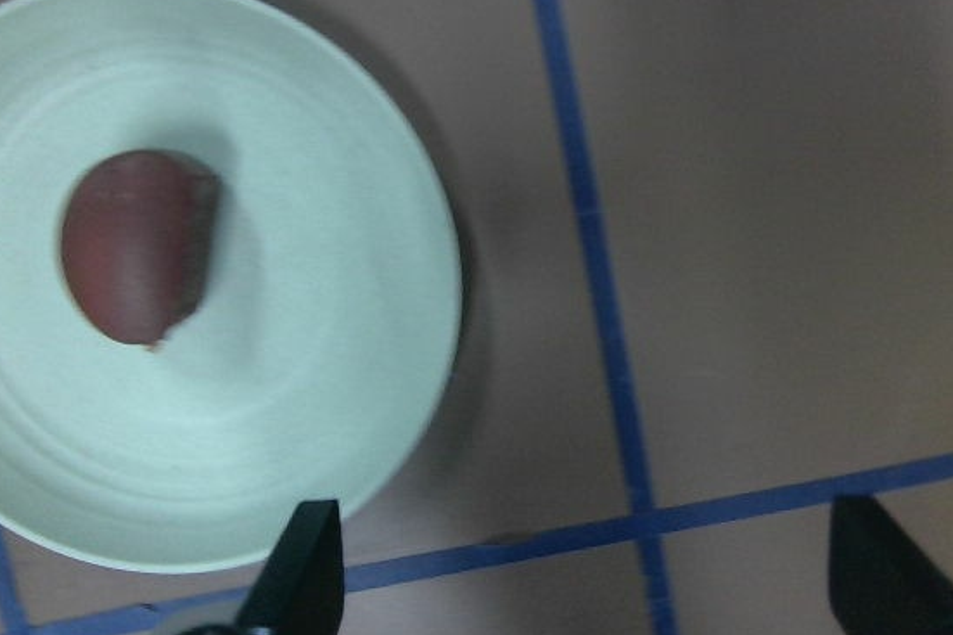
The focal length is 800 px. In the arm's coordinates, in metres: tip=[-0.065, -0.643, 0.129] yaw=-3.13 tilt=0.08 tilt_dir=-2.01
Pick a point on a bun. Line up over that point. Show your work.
Bun: at (139, 248)
Where the gripper would land: (543, 373)
Error right in the image ≈ -0.128 m
Error up in the image ≈ 0.051 m
Image right, in the arm's axes = (cos(yaw), sin(yaw)) = (cos(-3.13), sin(-3.13)) = (-1.000, -0.012)
Image up, in the arm's axes = (-sin(yaw), cos(yaw)) = (0.012, -1.000)
Move = error right · image right + error up · image up = -0.128 · (-1.000, -0.012) + 0.051 · (0.012, -1.000) = (0.129, -0.049) m
Goal = tip + move = (-0.065, -0.643) + (0.129, -0.049) = (0.064, -0.692) m
Distance to move = √(0.129² + (-0.049)²) = 0.138 m
Already lined up (within 0.02 m)? 0.138 ≥ 0.02, so no
